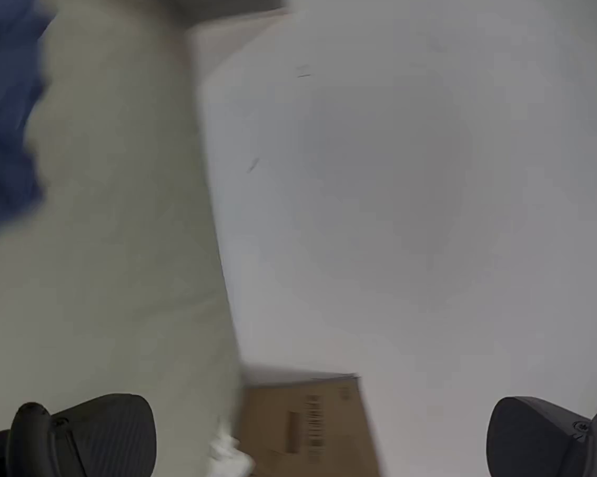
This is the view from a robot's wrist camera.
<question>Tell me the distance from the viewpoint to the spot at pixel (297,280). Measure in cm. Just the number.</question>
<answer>113.7</answer>
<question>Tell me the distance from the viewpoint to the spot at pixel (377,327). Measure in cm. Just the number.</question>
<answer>117.0</answer>
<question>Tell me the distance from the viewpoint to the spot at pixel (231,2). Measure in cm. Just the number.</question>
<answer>79.8</answer>
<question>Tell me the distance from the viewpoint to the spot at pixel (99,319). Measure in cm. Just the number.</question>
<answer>37.7</answer>
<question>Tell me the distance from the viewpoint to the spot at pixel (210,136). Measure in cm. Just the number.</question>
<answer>104.0</answer>
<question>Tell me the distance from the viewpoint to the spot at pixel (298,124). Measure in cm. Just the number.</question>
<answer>103.4</answer>
